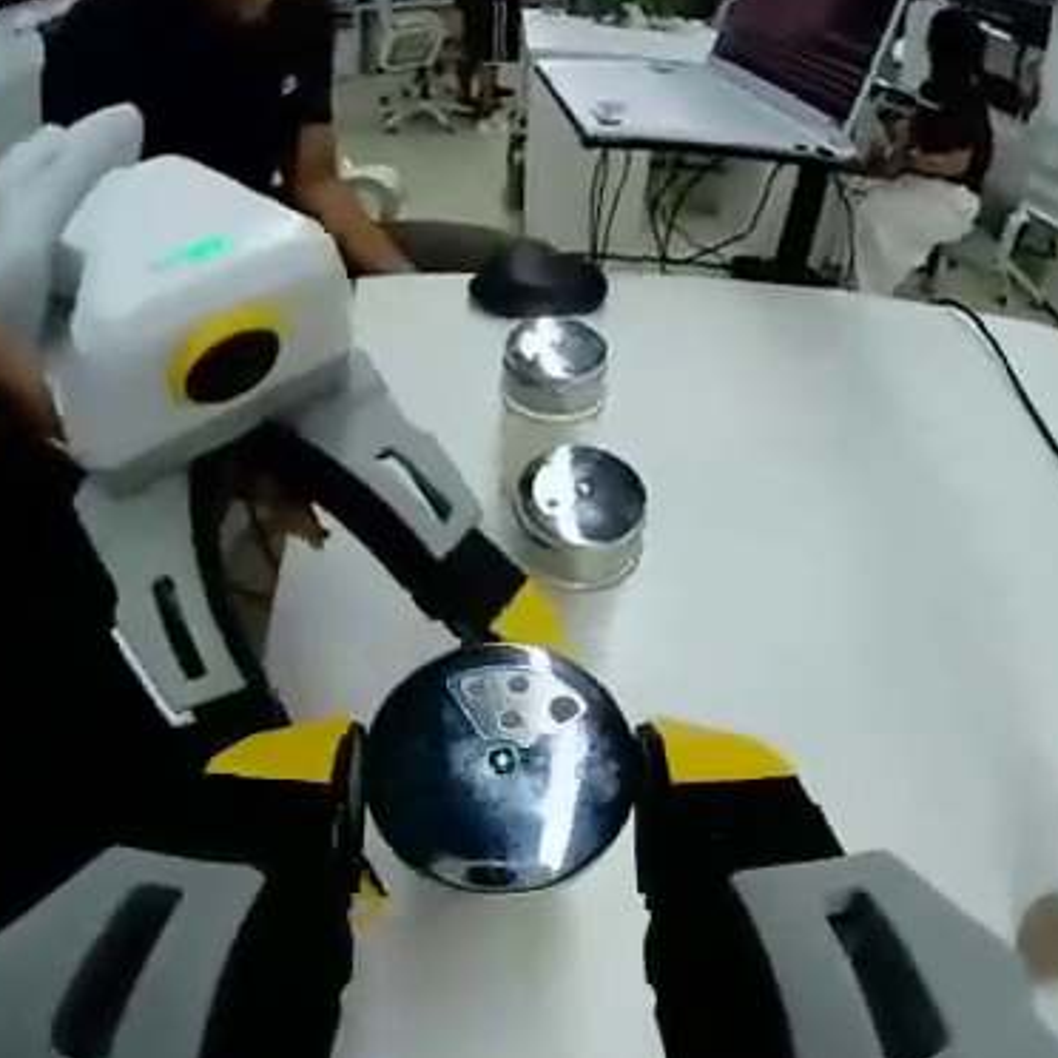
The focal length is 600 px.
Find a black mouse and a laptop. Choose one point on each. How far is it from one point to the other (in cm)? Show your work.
Black mouse: at (527, 277), depth ≈ 42.5 cm
Laptop: at (780, 83), depth ≈ 49.9 cm
Offset in the image plane ≈ 39.1 cm
Depth offset = 49.9 - 42.5 = 7.4 cm
Total distance = √(offset in the image plane² + depth offset²) = √(39.1² + 7.4²) = 39.8 cm
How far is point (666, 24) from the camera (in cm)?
221.9
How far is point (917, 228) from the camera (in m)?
1.48
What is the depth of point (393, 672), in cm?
24.0
